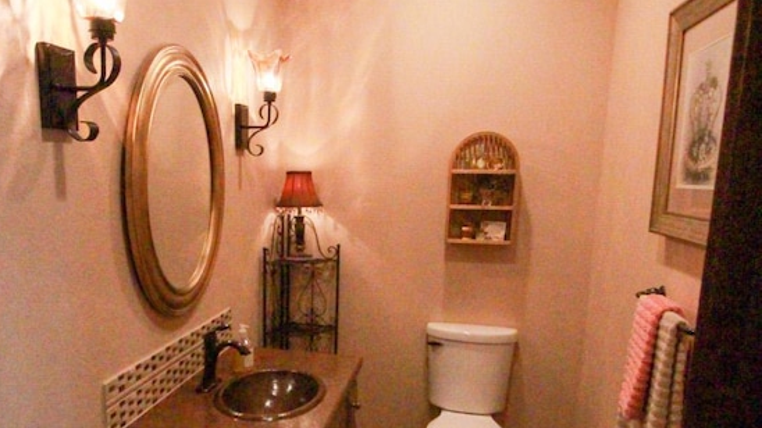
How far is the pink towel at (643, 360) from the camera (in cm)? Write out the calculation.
Endpoints: (664, 294), (619, 413)
True size ~ 34.7 cm
Size in pixels = sqrt((664 - 619)**2 + (413 - 294)**2) = 127 px
Focal length ~ 570 px
Distance = focal length * true size / size in pixels = 570 * 34.7 / 127 = 155.7 cm
